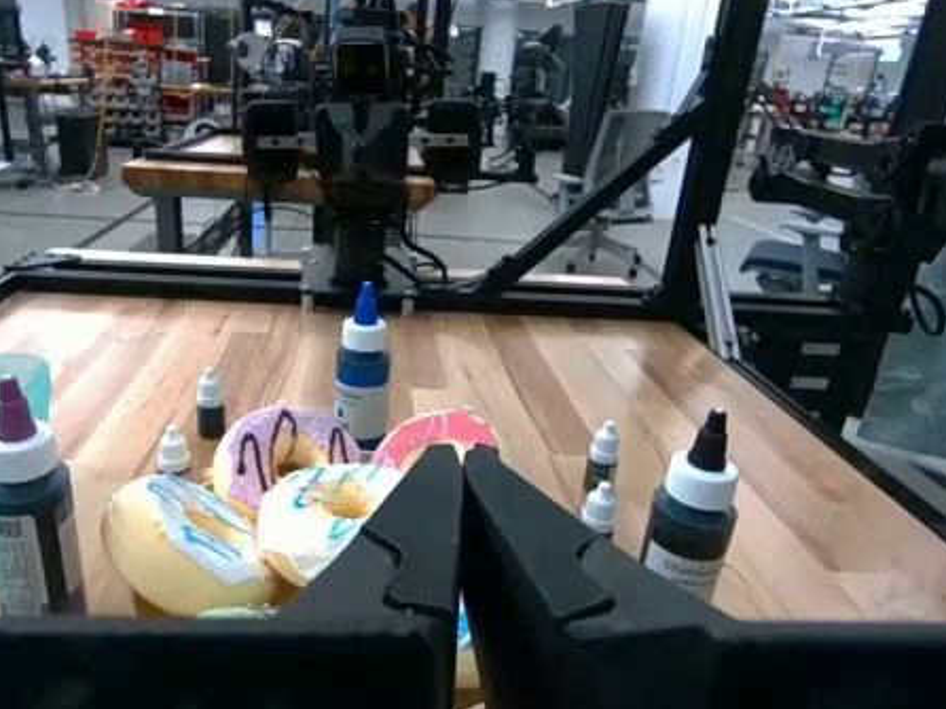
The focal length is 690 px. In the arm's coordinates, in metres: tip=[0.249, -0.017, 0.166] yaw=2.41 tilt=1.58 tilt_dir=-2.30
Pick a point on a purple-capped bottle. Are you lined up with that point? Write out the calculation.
Purple-capped bottle: at (26, 504)
Where the gripper would land if it went straight down: below the picture
Gap right in the picture ~ -0.161 m
Gap up in the picture ~ 0.146 m
Picture right, in the arm's axes = (cos(yaw), sin(yaw)) = (cos(2.41), sin(2.41)) = (-0.744, 0.668)
Picture up, in the arm's axes = (-sin(yaw), cos(yaw)) = (-0.668, -0.744)
Move = gap right * picture right + gap up * picture up = -0.161 * (-0.744, 0.668) + 0.146 * (-0.668, -0.744) = (0.022, -0.216) m
Goal = tip + move = (0.249, -0.017) + (0.022, -0.216) = (0.271, -0.233) m
Length of the move = sqrt(0.022**2 + (-0.216)**2) = 0.217 m
Lined up (within 0.02 m)? 0.217 >= 0.02, so no
